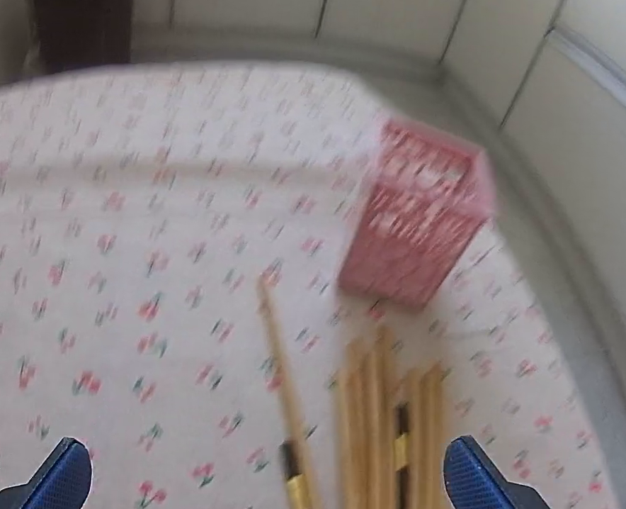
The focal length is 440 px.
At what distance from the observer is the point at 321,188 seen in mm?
372

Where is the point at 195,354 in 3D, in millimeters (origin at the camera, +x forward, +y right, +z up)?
(247, -70, -59)

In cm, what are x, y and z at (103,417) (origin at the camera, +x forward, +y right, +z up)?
(20.7, -11.4, -8.7)

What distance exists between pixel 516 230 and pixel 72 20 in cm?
103.3

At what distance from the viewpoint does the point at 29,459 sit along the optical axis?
17.8cm

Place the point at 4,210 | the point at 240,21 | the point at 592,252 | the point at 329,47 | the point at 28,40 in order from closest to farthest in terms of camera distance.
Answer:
the point at 4,210
the point at 592,252
the point at 28,40
the point at 240,21
the point at 329,47

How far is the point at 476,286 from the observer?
0.34 meters

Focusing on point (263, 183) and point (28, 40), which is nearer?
point (263, 183)

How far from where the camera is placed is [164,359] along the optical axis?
24.0 cm

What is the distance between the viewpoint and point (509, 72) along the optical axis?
3.150 ft

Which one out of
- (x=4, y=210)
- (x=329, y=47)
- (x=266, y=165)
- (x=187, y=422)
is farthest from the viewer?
(x=329, y=47)

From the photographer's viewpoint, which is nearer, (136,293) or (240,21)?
(136,293)

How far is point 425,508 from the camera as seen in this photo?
20.9 cm

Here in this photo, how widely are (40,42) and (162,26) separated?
36.6 cm

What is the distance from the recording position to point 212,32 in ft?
3.58

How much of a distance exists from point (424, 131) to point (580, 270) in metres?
0.71

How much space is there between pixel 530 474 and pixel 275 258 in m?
0.23

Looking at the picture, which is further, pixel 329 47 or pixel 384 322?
pixel 329 47

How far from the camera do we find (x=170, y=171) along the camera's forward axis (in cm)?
34.6

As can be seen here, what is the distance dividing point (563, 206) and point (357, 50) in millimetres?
745

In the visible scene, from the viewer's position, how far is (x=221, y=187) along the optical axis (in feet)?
1.15

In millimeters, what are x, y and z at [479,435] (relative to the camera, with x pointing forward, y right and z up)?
(252, 111, -113)

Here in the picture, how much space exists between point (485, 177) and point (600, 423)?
608mm
